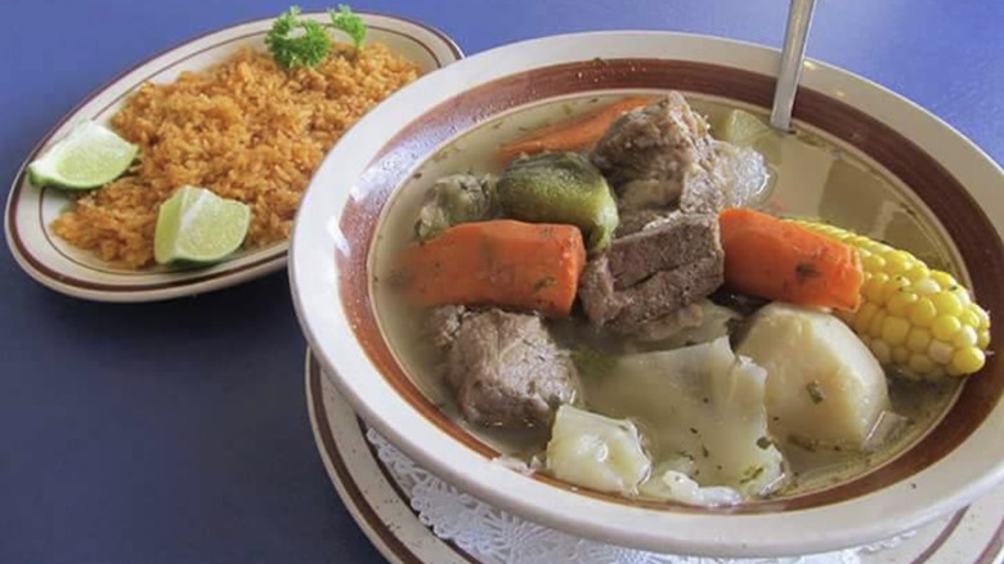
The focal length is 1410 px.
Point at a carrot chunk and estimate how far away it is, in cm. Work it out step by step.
Pixel: (497, 267)
Edge pixels: (399, 269), (585, 263)
Apparent size = sqrt((585 - 399)^2 + (269 - 263)^2) = 186 px
Physical size: about 5.5 cm
Distance = focal length * physical size / apparent size = 1410 * 5.5 / 186 = 41.7 cm
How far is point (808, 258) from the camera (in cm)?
41.0
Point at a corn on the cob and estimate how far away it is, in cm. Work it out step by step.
Pixel: (914, 313)
Edge pixels: (796, 220), (978, 370)
Apparent size = sqrt((978 - 796)^2 + (370 - 220)^2) = 236 px
Physical size: about 6.7 cm
Distance = focal length * physical size / apparent size = 1410 * 6.7 / 236 = 40.0 cm
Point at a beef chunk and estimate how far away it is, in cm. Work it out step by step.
Pixel: (672, 165)
Edge pixels: (592, 153), (765, 178)
Apparent size = sqrt((765 - 592)^2 + (178 - 153)^2) = 175 px
Physical size: about 5.5 cm
Distance = focal length * physical size / apparent size = 1410 * 5.5 / 175 = 44.3 cm
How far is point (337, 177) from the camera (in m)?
0.417
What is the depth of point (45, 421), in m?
0.453
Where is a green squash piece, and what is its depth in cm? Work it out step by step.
Pixel: (560, 195)
Edge pixels: (503, 174), (617, 218)
Apparent size = sqrt((617 - 503)^2 + (218 - 174)^2) = 122 px
Physical size: about 3.7 cm
Distance = focal length * physical size / apparent size = 1410 * 3.7 / 122 = 42.8 cm
